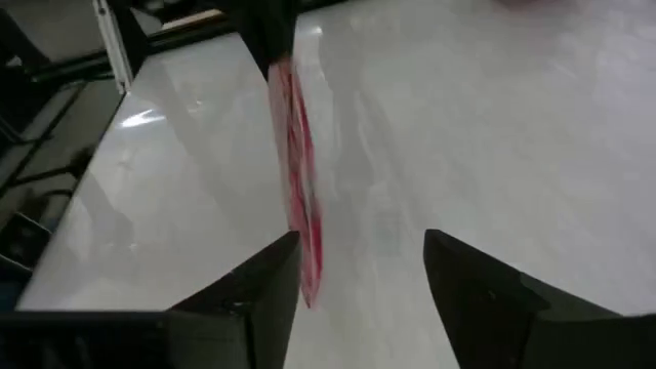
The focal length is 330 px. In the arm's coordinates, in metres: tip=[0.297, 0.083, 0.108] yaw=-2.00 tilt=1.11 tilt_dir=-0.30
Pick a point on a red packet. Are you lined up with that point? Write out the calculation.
Red packet: at (283, 72)
Going straight down, the gripper lands at: (396, 346)
Gap right in the image ≈ -0.045 m
Gap up in the image ≈ 0.147 m
Image right, in the arm's axes = (cos(yaw), sin(yaw)) = (cos(-2.00), sin(-2.00)) = (-0.416, -0.909)
Image up, in the arm's axes = (-sin(yaw), cos(yaw)) = (0.909, -0.416)
Move = gap right * image right + gap up * image up = -0.045 * (-0.416, -0.909) + 0.147 * (0.909, -0.416) = (0.152, -0.020) m
Target = tip + move = (0.297, 0.083) + (0.152, -0.020) = (0.449, 0.063) m
Length of the move = sqrt(0.152^2 + (-0.020)^2) = 0.153 m
Lined up (within 0.02 m)? 0.153 >= 0.02, so no
